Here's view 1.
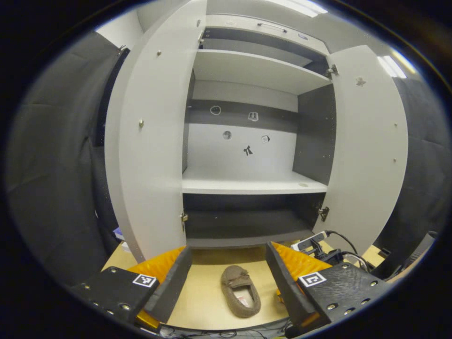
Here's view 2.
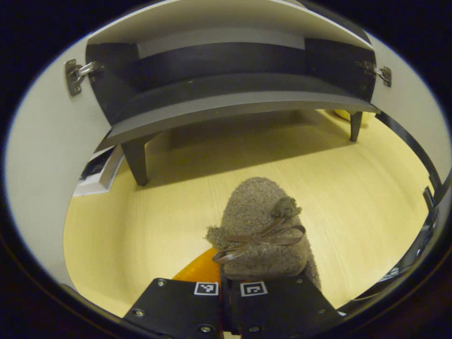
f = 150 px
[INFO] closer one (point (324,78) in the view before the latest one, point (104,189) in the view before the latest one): point (324,78) in the view before the latest one
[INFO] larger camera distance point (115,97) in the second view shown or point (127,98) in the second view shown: point (127,98) in the second view shown
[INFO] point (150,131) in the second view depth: 14.7 cm
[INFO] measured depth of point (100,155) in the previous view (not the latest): 54.3 cm
